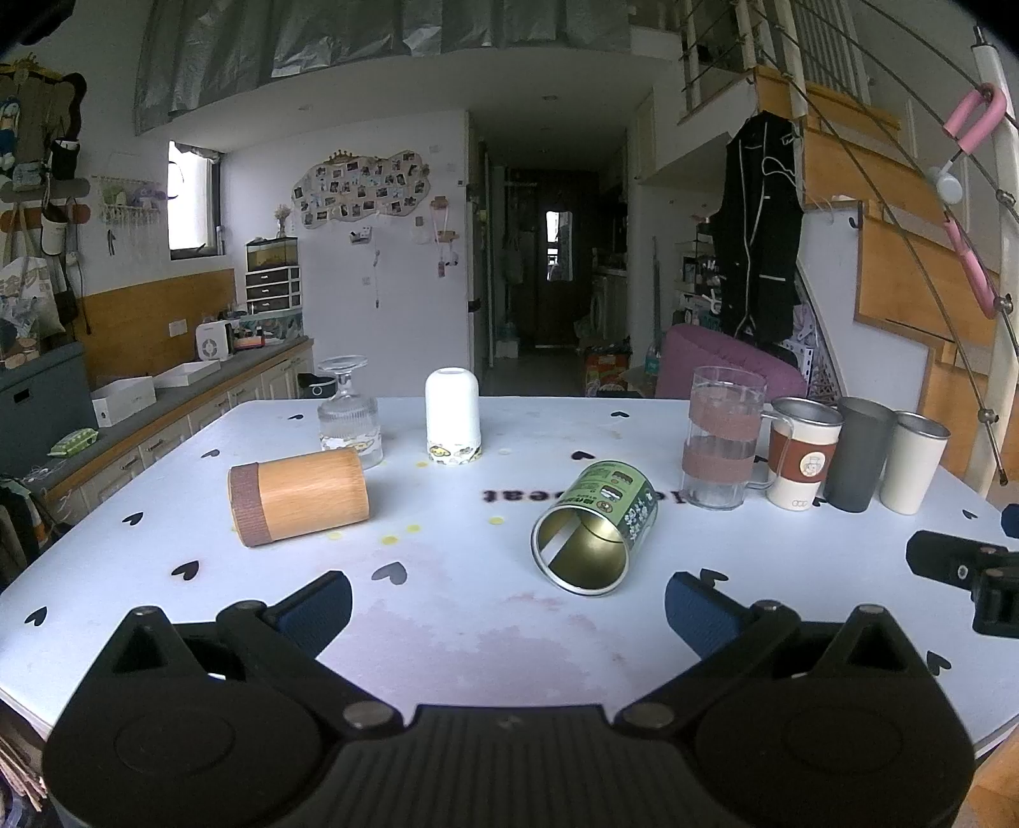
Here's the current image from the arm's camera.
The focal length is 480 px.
- If the rule is 'grab the green printed metal cup at column 585, row 541 unless it is closer to the camera than the white cup at column 451, row 389', should the green printed metal cup at column 585, row 541 be grabbed?
- No.
- If someone said the green printed metal cup at column 585, row 541 is farther from the camera than the white cup at column 451, row 389, would they be wrong or right?
- Wrong.
- If the image is revealed gradually from the bottom up, which of the white cup at column 451, row 389 or the green printed metal cup at column 585, row 541 appears last?
- The white cup.
